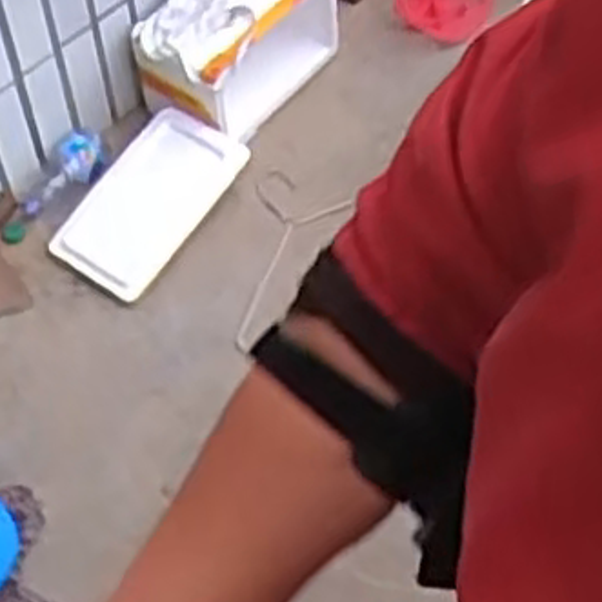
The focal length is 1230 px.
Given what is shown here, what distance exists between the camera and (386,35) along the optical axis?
5.831 ft

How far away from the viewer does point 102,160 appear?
1713 mm

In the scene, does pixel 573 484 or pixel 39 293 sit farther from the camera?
pixel 39 293

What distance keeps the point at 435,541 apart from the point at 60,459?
104.7 centimetres

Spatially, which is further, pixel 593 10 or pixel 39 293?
pixel 39 293

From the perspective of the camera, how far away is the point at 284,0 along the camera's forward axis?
1.63m

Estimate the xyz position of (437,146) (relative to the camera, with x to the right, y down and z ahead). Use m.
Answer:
(0.046, -0.052, 0.418)

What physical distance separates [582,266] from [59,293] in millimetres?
1408

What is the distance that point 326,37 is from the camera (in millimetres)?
1725

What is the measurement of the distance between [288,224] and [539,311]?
4.447 feet

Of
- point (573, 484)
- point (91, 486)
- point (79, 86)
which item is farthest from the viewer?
point (79, 86)

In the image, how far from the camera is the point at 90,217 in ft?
5.29

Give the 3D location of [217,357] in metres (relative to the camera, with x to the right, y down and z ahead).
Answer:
(-0.107, 0.071, 1.575)

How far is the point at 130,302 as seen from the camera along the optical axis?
1.61 metres

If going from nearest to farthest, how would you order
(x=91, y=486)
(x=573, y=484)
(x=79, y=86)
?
(x=573, y=484) → (x=91, y=486) → (x=79, y=86)

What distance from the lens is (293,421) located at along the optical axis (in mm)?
490

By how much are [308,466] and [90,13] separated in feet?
3.92

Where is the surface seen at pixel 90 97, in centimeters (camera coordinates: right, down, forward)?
(-28.8, -27.8, 165.4)

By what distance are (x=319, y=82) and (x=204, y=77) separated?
0.681 ft

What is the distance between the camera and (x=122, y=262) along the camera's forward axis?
160.9cm

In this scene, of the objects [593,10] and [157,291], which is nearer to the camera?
[593,10]

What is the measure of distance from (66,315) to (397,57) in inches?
24.04

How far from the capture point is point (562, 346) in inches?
10.51
